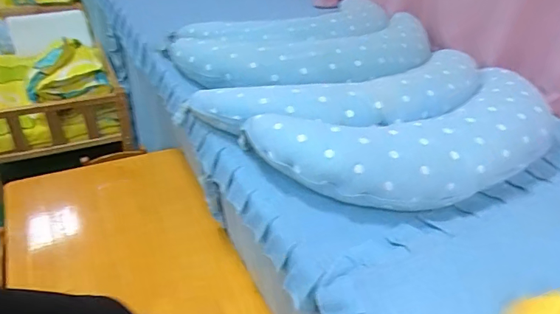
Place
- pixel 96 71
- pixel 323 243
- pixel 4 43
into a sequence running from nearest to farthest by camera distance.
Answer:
pixel 323 243 < pixel 96 71 < pixel 4 43

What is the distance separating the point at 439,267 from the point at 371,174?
22.9 cm

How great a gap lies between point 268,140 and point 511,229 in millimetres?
582

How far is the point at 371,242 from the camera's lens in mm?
882

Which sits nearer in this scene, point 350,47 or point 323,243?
point 323,243

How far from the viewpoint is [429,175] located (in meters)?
0.906

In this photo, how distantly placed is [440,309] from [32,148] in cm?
186.3

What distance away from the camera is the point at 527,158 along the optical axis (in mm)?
1011

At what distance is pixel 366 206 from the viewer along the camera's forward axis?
0.929 m

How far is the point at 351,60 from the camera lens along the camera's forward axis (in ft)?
4.177

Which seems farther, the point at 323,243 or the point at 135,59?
the point at 135,59

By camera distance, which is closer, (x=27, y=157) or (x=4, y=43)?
(x=27, y=157)

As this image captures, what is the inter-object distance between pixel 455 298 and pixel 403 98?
0.524 m

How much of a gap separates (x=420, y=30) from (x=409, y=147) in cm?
69.9

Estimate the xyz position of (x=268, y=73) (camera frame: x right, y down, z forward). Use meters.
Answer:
(-0.033, -0.236, 1.190)

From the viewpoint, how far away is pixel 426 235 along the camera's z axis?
905mm

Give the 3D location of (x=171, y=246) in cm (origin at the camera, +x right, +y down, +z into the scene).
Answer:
(-35.0, 28.9, 136.4)

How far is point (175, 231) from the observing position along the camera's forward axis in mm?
1391

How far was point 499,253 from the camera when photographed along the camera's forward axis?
2.874 ft

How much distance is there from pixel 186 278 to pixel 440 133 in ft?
2.905

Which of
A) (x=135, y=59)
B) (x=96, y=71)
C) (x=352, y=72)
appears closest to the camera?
(x=352, y=72)

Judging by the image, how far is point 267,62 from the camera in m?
1.185

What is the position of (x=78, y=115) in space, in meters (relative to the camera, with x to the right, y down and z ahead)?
(-0.910, -0.188, 1.919)
